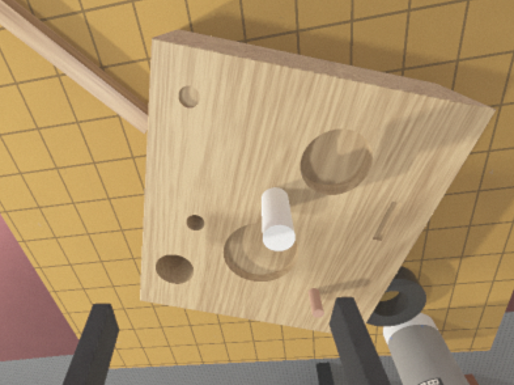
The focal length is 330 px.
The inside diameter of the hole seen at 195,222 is 0.5 inches.
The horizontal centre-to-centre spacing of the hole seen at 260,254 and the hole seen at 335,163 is 2.9 inches.
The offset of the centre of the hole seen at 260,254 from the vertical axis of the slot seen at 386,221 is 3.1 inches.
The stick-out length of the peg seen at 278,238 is 1.5 inches.
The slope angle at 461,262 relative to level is 0 degrees.
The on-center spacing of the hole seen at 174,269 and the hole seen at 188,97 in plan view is 4.6 inches.
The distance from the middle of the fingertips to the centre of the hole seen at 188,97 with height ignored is 3.0 inches.
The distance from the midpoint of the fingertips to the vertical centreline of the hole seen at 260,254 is 1.2 inches.
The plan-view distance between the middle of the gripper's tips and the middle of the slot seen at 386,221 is 3.6 inches.
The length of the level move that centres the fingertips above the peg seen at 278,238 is 1.2 inches.
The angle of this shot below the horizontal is 62 degrees.
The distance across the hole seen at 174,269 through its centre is 1.1 inches.
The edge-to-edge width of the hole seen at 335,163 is 1.5 inches.
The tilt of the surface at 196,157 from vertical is 90 degrees.
